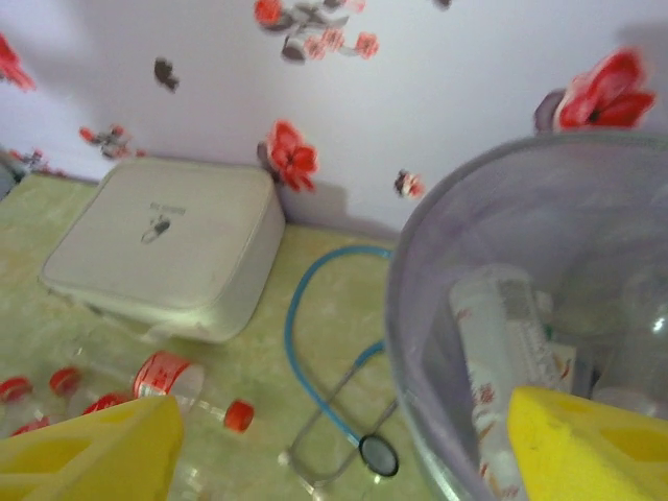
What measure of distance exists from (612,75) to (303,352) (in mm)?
410

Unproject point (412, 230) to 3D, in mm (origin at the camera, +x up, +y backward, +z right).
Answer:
(12, -231, 43)

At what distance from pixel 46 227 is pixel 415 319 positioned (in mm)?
692

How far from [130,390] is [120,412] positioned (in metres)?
0.424

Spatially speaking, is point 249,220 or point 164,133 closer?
point 249,220

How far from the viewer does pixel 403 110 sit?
417 mm

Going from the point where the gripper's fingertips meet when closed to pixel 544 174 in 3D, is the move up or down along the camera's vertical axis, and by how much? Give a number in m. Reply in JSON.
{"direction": "up", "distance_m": 0.088}

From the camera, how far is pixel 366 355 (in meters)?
0.475

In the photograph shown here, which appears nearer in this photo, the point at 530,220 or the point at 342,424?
the point at 530,220

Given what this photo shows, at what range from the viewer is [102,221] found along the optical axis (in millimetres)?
528

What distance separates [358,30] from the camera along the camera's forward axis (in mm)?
366

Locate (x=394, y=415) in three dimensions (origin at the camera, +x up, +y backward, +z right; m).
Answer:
(-0.178, -0.439, 0.062)

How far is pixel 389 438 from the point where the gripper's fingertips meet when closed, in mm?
373

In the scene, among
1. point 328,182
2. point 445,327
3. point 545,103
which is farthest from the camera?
point 328,182

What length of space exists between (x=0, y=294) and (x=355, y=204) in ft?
1.767

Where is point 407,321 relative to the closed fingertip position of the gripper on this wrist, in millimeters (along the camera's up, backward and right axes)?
(0, -117, 35)

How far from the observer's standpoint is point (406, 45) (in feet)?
1.189

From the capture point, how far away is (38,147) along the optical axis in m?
0.696

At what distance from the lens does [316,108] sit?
17.69 inches

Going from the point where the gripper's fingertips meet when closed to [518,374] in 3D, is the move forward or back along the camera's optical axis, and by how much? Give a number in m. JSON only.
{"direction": "forward", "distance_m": 0.187}

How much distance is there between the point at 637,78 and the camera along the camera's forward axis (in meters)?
0.325

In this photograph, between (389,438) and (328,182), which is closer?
(389,438)

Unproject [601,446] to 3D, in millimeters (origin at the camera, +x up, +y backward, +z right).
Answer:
(-31, -64, 42)

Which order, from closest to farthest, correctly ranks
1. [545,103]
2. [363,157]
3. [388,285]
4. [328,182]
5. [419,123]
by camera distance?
[388,285]
[545,103]
[419,123]
[363,157]
[328,182]

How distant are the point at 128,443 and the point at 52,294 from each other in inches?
24.92

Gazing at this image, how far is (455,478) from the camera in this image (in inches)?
6.36

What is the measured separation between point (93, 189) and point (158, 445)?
29.40 inches
